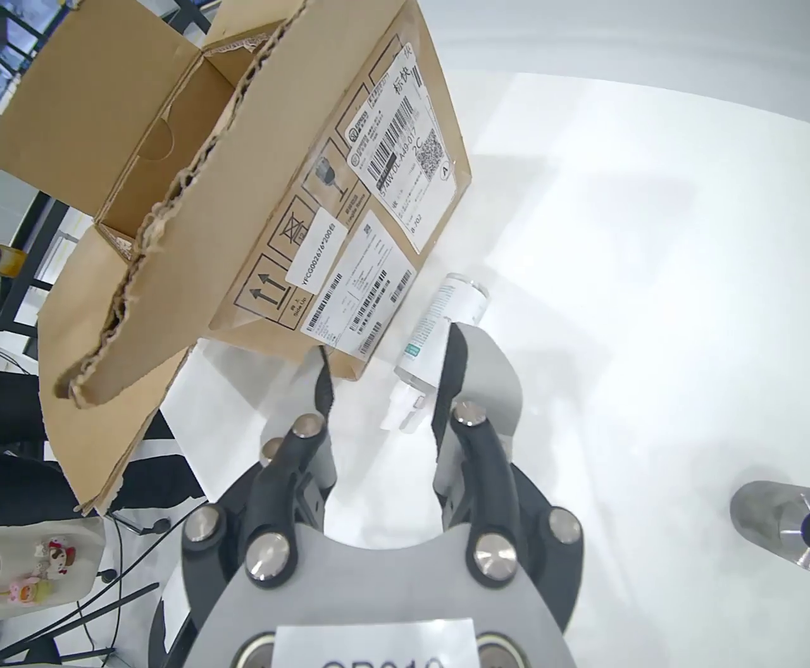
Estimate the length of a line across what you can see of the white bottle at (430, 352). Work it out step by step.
True span ≈ 14.9 cm
Edges: (386, 429), (472, 280)
Span in pixels = √((472 − 386)² + (429 − 280)²) = 172 px
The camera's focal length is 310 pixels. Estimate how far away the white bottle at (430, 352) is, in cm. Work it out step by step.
Distance from the camera = focal length × true span / span in pixels = 310 × 14.9 / 172 = 26.9 cm
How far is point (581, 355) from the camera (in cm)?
22.8
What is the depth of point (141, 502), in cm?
85.7
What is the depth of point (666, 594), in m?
0.169
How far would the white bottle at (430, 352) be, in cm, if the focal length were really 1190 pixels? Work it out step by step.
Distance from the camera = focal length × true span / span in pixels = 1190 × 14.9 / 172 = 103.1 cm
